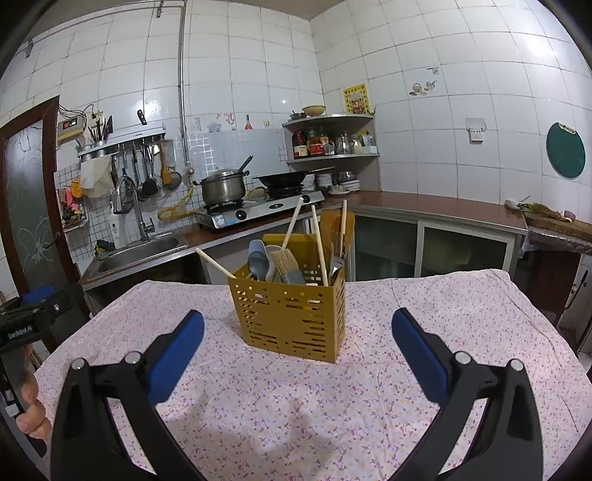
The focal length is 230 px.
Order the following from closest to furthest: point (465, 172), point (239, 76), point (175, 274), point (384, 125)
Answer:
point (175, 274)
point (465, 172)
point (239, 76)
point (384, 125)

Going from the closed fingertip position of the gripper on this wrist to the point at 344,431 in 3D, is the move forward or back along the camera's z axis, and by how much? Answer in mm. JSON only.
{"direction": "forward", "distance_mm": 54}

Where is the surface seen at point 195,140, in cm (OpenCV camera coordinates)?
(-67.2, -67.9, 129.3)

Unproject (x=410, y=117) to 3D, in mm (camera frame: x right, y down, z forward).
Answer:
(839, -923, 1339)

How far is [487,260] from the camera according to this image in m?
0.80

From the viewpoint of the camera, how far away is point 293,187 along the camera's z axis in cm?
138.4

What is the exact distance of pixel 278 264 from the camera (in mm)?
303

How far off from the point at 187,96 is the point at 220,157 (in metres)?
0.52

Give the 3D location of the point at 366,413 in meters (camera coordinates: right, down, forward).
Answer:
(0.081, 0.198, 0.201)

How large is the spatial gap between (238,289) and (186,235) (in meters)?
0.95

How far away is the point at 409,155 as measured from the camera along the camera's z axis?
147.2 centimetres

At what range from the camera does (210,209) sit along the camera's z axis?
118.5cm

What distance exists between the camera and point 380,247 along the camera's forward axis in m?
1.32

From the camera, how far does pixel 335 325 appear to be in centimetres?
27.7

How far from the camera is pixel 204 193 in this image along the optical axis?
3.699ft

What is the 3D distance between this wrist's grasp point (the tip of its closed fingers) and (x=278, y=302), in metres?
0.17

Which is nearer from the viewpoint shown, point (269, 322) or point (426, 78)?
point (269, 322)

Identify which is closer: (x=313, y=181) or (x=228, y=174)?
(x=228, y=174)

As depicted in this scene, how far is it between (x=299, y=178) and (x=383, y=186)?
78.4 cm

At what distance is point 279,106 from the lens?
1.63 metres

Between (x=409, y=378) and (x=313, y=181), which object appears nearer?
(x=409, y=378)

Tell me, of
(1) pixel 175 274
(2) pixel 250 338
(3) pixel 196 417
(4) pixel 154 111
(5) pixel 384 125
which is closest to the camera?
(3) pixel 196 417

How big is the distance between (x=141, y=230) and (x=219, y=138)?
0.80m

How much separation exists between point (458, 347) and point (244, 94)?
1.85 meters

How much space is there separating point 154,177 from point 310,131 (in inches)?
47.93

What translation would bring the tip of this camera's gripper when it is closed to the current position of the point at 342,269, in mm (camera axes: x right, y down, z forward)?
(60, -1, 174)

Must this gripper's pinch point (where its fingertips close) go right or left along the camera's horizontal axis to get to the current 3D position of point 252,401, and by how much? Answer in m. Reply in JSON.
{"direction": "left", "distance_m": 0.057}
